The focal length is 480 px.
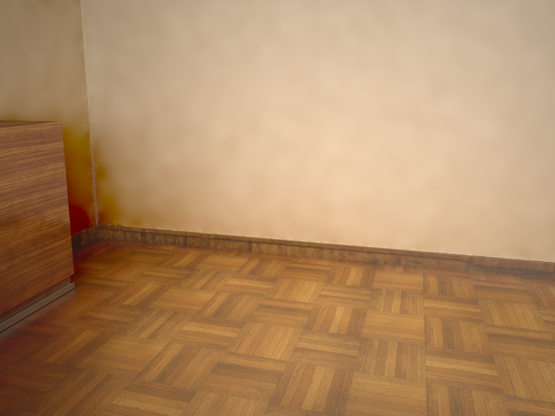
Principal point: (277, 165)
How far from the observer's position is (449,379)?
1757 mm

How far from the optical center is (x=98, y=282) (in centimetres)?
265

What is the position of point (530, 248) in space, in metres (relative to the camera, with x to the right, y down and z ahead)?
(1.40, 0.47, 2.65)

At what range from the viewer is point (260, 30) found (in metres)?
2.87

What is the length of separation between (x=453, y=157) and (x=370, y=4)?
0.98m

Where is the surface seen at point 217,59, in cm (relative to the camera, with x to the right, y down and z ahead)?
(-38, -65, 297)

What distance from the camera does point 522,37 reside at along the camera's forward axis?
8.17ft

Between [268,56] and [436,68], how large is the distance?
0.97 metres

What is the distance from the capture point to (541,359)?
188 centimetres

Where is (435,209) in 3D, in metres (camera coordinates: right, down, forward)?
(0.91, 0.26, 2.76)

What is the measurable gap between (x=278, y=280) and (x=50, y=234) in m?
1.21

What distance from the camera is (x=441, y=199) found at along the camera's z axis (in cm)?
274

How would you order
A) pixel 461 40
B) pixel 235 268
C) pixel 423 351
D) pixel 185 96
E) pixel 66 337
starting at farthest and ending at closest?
pixel 185 96 > pixel 235 268 > pixel 461 40 > pixel 66 337 > pixel 423 351

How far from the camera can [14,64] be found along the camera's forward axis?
2668 mm

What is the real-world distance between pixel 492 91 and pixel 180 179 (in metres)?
1.96

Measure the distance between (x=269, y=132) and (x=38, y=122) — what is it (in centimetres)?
128

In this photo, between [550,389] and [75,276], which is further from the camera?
[75,276]

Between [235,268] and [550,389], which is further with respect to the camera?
[235,268]

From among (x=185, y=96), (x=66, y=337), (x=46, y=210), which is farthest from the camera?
(x=185, y=96)

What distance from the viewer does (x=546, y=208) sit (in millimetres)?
2594

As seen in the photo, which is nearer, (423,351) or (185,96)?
(423,351)

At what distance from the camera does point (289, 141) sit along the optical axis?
293cm

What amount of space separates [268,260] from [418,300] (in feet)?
3.13
